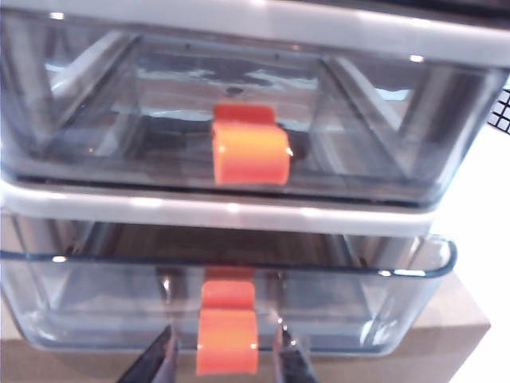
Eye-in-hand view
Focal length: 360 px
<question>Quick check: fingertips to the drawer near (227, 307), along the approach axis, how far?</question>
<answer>1.7 cm</answer>
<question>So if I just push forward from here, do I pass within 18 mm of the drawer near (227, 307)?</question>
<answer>yes</answer>
